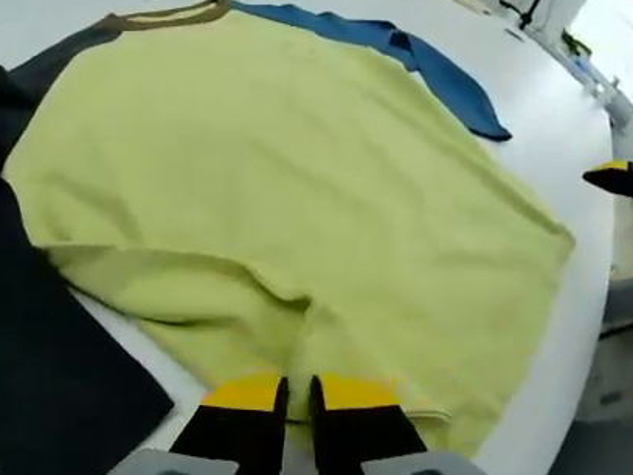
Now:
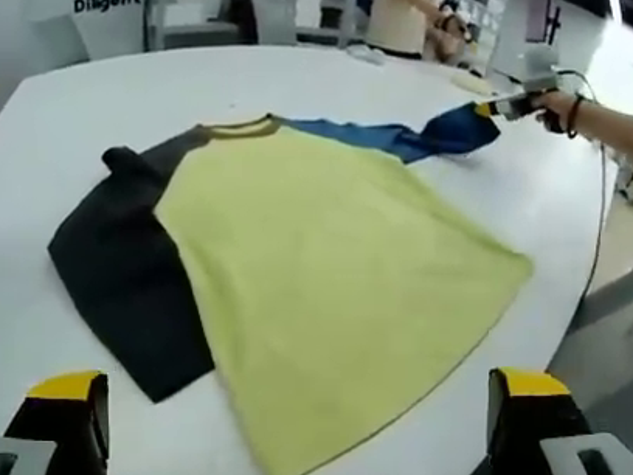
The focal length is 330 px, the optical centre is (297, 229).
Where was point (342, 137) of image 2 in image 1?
[317, 29]
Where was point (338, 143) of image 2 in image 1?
[313, 35]
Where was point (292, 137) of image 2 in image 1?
[244, 24]
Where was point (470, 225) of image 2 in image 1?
[500, 174]
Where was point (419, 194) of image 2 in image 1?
[428, 114]
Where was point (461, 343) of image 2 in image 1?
[499, 384]
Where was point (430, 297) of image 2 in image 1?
[460, 305]
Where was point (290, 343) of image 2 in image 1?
hidden
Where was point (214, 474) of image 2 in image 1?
out of view
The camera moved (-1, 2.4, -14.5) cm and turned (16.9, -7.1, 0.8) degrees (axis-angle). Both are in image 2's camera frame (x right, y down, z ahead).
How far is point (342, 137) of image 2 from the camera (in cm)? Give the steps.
In image 1: (317, 29)
Lens distortion: too large to triangulate
Depth ≈ 50.2 cm
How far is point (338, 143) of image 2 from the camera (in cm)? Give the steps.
In image 1: (313, 35)
Lens distortion: too large to triangulate
Depth ≈ 48.2 cm
